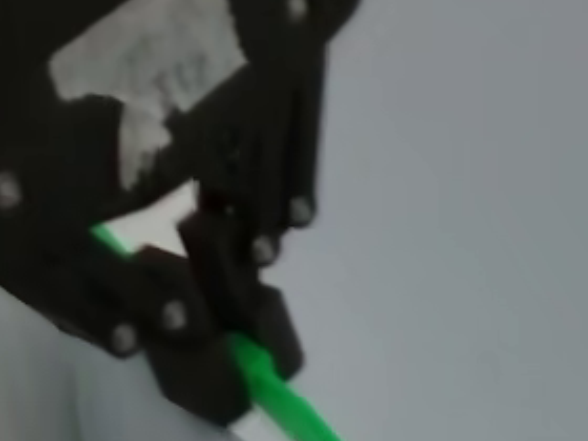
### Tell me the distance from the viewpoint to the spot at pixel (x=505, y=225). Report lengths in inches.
18.3 inches.

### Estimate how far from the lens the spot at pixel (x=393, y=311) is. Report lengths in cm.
48.7 centimetres.

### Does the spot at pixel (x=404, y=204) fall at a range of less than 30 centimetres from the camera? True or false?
False.

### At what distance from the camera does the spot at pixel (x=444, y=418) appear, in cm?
47.2 centimetres.

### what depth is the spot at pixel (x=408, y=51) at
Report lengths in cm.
49.2 centimetres.

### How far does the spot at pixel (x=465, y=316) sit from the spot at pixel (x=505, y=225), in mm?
36 millimetres.

